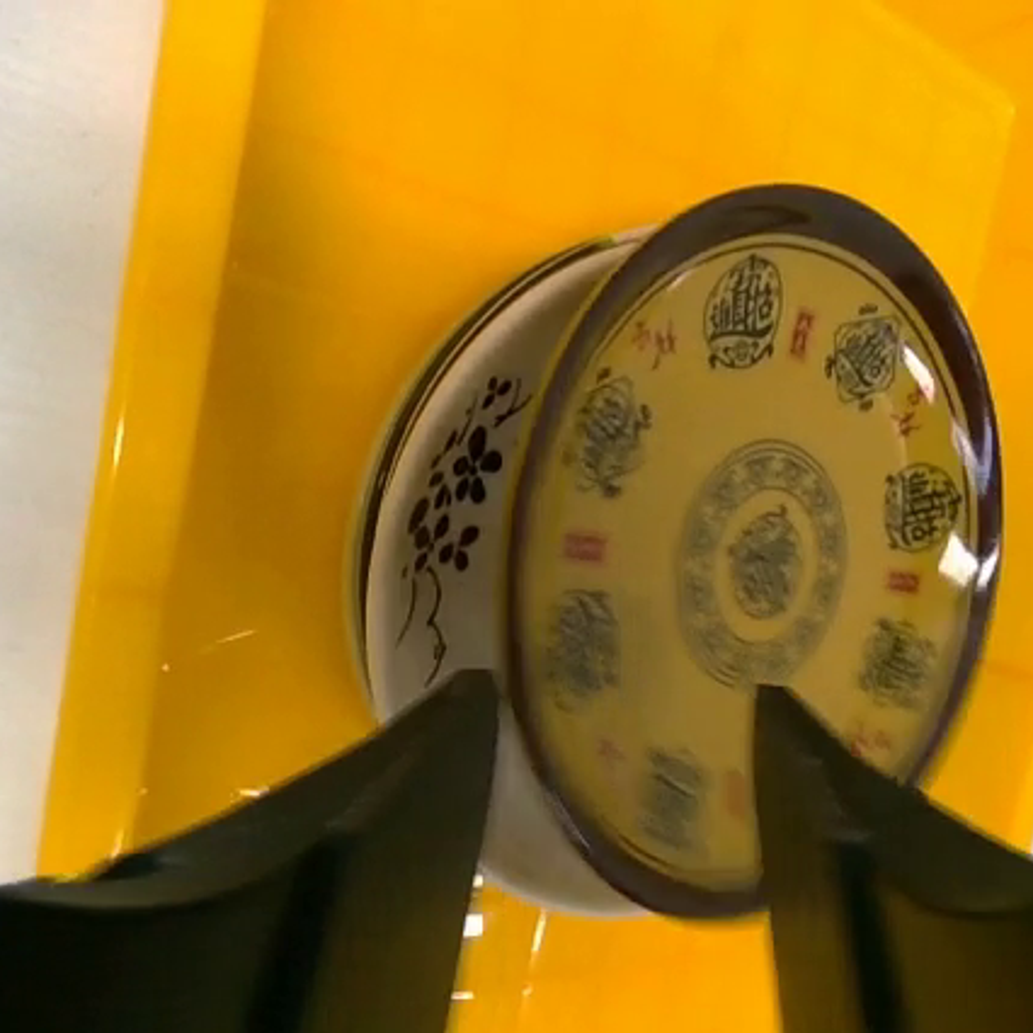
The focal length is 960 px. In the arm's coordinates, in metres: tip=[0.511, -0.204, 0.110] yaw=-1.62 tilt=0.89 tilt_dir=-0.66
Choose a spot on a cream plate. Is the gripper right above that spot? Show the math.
Cream plate: pixel (427, 546)
Where the gripper would land: (542, 662)
Gap right in the image ≈ -0.014 m
Gap up in the image ≈ 0.019 m
Image right, in the arm's axes = (cos(yaw), sin(yaw)) = (cos(-1.62), sin(-1.62)) = (-0.049, -0.999)
Image up, in the arm's axes = (-sin(yaw), cos(yaw)) = (0.999, -0.049)
Move = gap right × image right + gap up × image up = -0.014 × (-0.049, -0.999) + 0.019 × (0.999, -0.049) = (0.020, 0.013) m
Goal = tip + move = (0.511, -0.204) + (0.020, 0.013) = (0.531, -0.191) m
Distance to move = √(0.020² + 0.013²) = 0.024 m
Lined up (within 0.02 m)? 0.024 ≥ 0.02, so no
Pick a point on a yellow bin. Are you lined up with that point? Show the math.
Yellow bin: pixel (248, 364)
Where the gripper would land: (542, 662)
Gap right in the image ≈ -0.033 m
Gap up in the image ≈ 0.052 m
Image right, in the arm's axes = (cos(yaw), sin(yaw)) = (cos(-1.62), sin(-1.62)) = (-0.049, -0.999)
Image up, in the arm's axes = (-sin(yaw), cos(yaw)) = (0.999, -0.049)
Move = gap right × image right + gap up × image up = -0.033 × (-0.049, -0.999) + 0.052 × (0.999, -0.049) = (0.054, 0.030) m
Goal = tip + move = (0.511, -0.204) + (0.054, 0.030) = (0.565, -0.174) m
Distance to move = √(0.054² + 0.030²) = 0.062 m
Lined up (within 0.02 m)? 0.062 ≥ 0.02, so no
